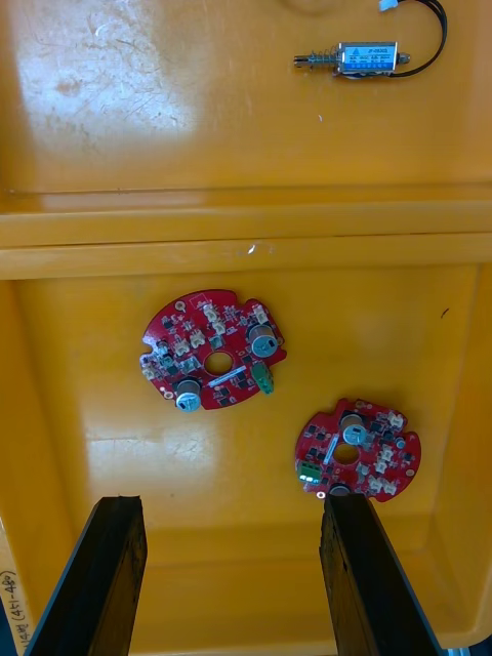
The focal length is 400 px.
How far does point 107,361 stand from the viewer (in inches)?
10.74

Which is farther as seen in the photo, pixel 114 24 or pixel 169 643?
pixel 169 643

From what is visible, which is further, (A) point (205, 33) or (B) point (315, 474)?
(B) point (315, 474)

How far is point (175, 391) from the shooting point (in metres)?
0.274

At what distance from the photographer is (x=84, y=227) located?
0.181m

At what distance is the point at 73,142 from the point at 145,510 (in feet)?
0.885

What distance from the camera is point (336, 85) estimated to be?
0.222 m

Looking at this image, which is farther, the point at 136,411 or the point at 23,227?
the point at 136,411

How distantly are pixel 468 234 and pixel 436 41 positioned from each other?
4.50 inches

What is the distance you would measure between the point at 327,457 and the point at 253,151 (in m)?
0.220

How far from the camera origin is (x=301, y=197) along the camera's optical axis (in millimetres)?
211

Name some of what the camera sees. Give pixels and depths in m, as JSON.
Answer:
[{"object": "yellow bin", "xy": [91, 431], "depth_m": 0.292}]

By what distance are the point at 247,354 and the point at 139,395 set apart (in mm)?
82

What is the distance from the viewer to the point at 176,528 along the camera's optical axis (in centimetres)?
32.9

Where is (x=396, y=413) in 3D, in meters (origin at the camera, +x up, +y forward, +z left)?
(-0.067, 0.283, -0.113)

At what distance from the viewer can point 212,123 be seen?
22.6 centimetres

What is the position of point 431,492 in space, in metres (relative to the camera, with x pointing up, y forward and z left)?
(-0.142, 0.325, -0.159)

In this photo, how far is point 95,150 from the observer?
228 millimetres
